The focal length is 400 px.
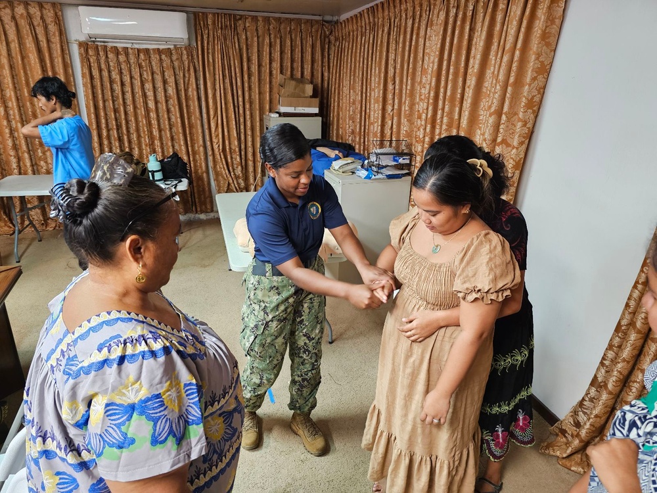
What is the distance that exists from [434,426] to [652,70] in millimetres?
1517

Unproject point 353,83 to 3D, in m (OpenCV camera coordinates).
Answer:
(0.25, -1.63, 3.96)

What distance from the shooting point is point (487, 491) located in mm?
1677

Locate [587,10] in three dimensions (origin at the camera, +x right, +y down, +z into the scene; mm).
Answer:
(1098, -1003, 1688)

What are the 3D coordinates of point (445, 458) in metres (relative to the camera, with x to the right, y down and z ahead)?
(0.39, 0.71, 1.33)

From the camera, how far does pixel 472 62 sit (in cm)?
231

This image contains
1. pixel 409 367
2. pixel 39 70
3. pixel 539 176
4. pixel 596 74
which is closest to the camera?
pixel 409 367

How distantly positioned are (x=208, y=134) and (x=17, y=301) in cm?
256

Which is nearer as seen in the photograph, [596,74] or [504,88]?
[596,74]

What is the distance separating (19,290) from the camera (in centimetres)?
327

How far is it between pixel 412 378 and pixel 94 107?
4458 millimetres

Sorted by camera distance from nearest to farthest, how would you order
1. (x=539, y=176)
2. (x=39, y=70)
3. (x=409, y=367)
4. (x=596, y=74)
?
(x=409, y=367) < (x=596, y=74) < (x=539, y=176) < (x=39, y=70)

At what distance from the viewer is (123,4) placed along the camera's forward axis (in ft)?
13.0

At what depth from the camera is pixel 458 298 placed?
118 cm

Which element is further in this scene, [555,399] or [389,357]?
[555,399]

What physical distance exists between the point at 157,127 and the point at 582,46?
13.4 ft

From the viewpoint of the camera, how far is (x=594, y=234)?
69.4 inches

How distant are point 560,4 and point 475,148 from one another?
3.52 feet

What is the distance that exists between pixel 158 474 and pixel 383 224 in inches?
106

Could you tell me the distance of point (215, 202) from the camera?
5055mm

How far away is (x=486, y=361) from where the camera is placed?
128cm

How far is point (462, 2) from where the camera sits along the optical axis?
7.74ft

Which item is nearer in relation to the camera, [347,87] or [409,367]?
[409,367]
